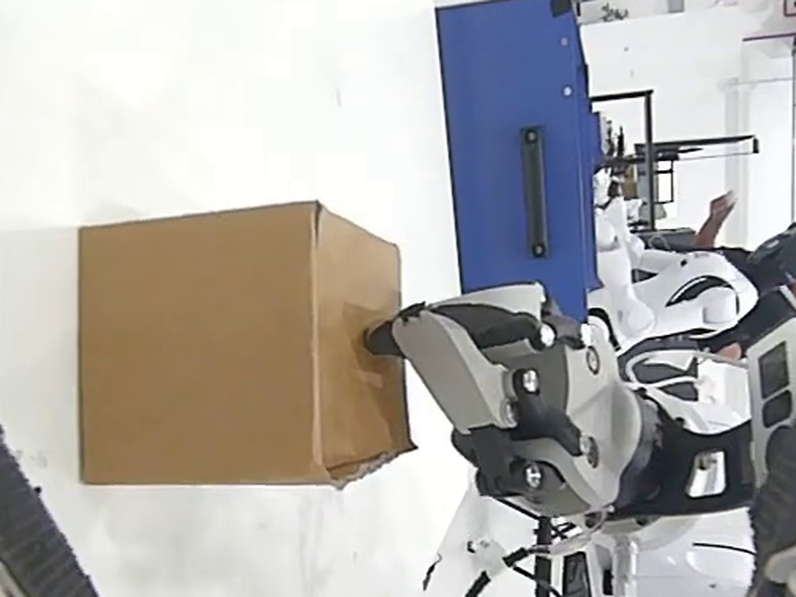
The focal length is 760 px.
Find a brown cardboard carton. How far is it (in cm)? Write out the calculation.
Position in the image: (225, 364)
Edge pixels: (80, 352), (361, 342)
Size in pixels = sqrt((361 - 80)^2 + (352 - 342)^2) = 281 px
Actual size: about 8.6 cm
Distance from the camera = focal length * actual size / size in pixels = 760 * 8.6 / 281 = 23.3 cm
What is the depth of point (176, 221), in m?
0.225
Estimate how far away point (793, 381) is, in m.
0.247
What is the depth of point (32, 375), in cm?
21.1
